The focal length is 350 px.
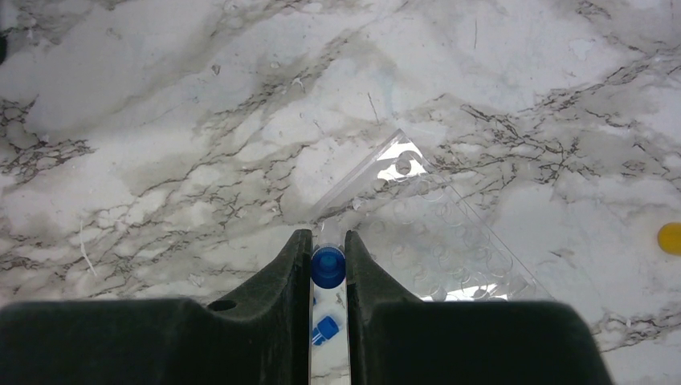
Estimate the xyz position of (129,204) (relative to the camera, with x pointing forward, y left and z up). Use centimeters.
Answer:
(24.0, 14.8, -0.7)

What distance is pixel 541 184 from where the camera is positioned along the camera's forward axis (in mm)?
225

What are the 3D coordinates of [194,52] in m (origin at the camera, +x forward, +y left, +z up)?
(0.239, 0.102, 0.098)

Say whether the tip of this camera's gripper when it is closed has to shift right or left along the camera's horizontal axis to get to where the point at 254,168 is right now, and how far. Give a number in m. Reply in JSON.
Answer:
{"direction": "left", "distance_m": 0.054}

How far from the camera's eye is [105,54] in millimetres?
243

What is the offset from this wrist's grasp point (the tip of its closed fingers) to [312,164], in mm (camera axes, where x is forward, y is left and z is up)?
(84, 15, 39)

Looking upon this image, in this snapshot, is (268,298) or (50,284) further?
(50,284)

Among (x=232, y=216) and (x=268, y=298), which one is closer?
(x=268, y=298)

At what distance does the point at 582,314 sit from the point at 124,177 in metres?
0.32

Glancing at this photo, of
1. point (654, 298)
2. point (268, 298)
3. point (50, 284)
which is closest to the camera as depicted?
point (268, 298)

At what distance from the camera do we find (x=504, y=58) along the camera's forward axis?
0.23 metres

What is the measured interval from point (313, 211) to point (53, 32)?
226 millimetres

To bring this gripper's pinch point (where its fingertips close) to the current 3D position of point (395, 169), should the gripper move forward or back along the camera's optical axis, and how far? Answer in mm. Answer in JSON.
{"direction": "forward", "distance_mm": 81}

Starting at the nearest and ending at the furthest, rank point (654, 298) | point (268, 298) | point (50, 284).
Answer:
1. point (268, 298)
2. point (654, 298)
3. point (50, 284)

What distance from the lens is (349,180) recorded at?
0.23 meters

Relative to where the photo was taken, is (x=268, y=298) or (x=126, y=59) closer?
(x=268, y=298)

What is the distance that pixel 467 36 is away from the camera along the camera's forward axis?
229 mm

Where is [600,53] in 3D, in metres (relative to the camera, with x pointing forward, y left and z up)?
(0.224, -0.168, 0.092)

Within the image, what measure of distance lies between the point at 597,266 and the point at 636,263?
0.02 m

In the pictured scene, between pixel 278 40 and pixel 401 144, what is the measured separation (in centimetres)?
11.0

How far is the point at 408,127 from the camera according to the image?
0.23 m

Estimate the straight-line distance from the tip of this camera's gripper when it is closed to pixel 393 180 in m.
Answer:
0.09

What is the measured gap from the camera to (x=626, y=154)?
8.76 inches

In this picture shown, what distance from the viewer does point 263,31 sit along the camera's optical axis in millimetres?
237

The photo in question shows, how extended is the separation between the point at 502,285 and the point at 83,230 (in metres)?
0.29

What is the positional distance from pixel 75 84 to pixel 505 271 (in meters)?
0.32

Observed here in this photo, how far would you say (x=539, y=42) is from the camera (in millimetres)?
227
